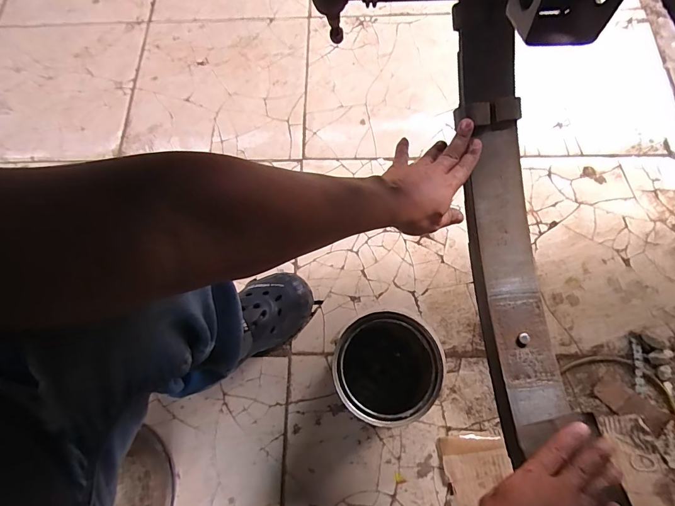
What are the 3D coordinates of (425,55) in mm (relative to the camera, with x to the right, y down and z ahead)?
(214, -478, 908)

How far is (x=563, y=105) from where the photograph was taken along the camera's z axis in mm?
830

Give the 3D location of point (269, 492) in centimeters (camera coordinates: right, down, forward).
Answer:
(-10.9, 38.4, 60.2)

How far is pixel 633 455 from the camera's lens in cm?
60.0

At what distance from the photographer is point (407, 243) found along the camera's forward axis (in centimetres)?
75.2

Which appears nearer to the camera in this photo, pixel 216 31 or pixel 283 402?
pixel 283 402

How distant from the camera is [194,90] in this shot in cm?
84.5

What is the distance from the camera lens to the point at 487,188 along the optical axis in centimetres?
45.4

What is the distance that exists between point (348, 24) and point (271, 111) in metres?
0.326

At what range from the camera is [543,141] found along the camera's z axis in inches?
32.46

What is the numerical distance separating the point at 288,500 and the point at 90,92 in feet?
2.967

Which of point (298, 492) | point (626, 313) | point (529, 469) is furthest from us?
point (626, 313)

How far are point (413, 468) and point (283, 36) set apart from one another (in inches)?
39.10

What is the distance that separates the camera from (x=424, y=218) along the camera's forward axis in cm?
39.2

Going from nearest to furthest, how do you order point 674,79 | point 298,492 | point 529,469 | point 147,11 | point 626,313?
point 529,469 → point 298,492 → point 626,313 → point 674,79 → point 147,11

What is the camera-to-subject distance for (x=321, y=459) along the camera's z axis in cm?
62.2

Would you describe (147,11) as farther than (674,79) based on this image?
Yes

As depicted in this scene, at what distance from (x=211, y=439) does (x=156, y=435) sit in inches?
3.59

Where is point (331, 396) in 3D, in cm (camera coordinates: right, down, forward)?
(-1.0, 24.9, 65.3)

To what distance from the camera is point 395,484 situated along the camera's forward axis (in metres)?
0.612

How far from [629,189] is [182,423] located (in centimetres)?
96.3

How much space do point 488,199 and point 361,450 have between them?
455mm

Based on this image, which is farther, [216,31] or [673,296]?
[216,31]
